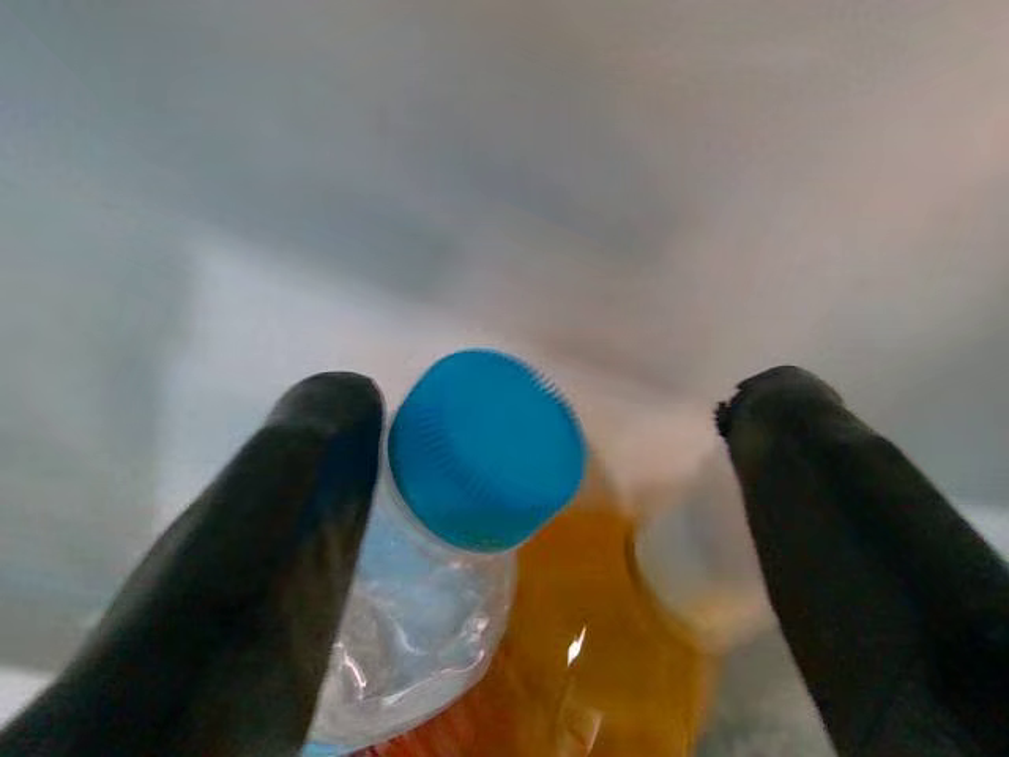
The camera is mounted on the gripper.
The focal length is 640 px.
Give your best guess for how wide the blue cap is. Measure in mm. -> 30 millimeters
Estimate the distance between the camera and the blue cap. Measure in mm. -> 92 millimeters
